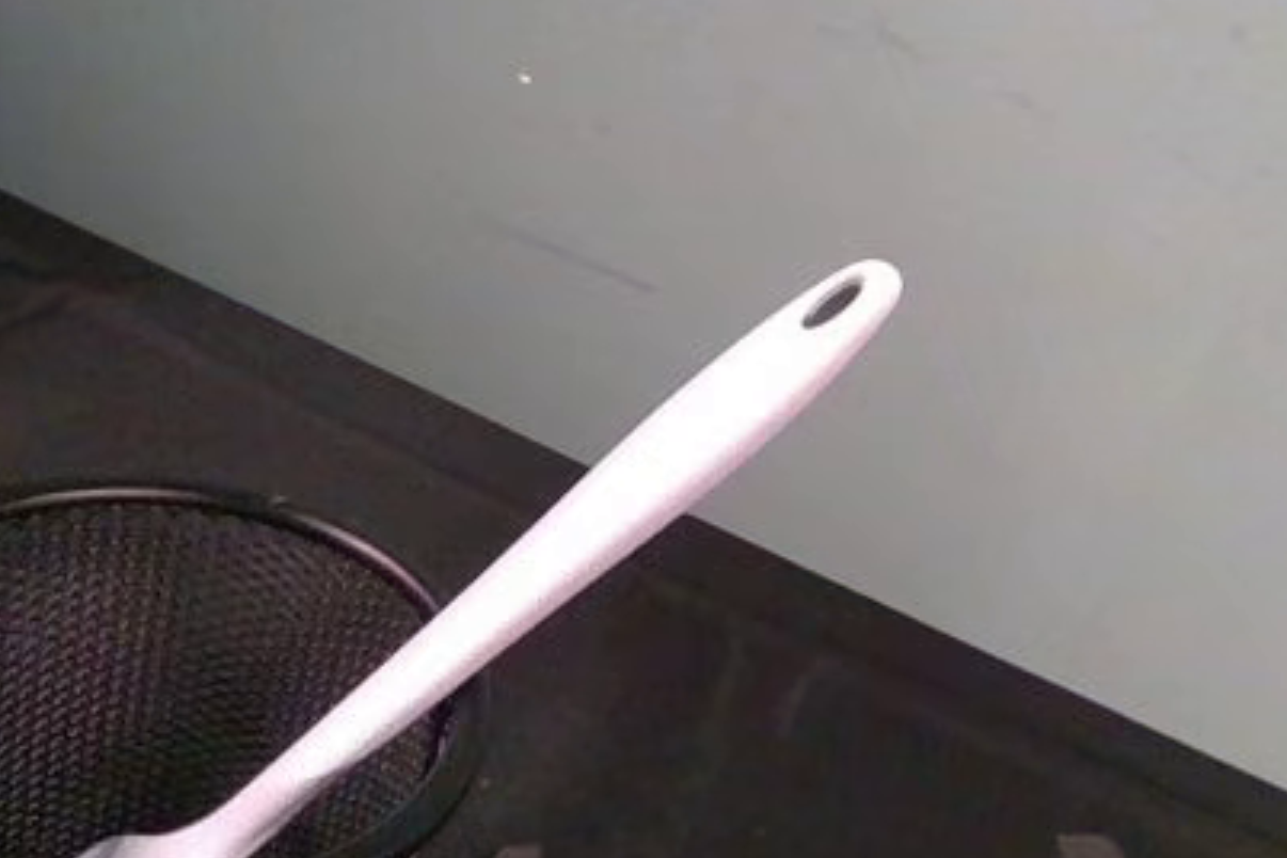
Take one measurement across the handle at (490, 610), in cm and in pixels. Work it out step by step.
Physical size ~ 13.4 cm
Edges: (211, 846), (894, 271)
Apparent size = sqrt((894 - 211)**2 + (846 - 271)**2) = 893 px
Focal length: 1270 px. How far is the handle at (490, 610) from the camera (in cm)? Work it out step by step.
Depth = focal length * physical size / apparent size = 1270 * 13.4 / 893 = 19.1 cm
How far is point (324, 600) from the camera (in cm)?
20.9
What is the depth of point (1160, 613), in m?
0.729
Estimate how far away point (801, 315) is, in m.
0.185
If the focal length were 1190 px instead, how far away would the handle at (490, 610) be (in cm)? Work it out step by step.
Depth = focal length * physical size / apparent size = 1190 * 13.4 / 893 = 17.9 cm
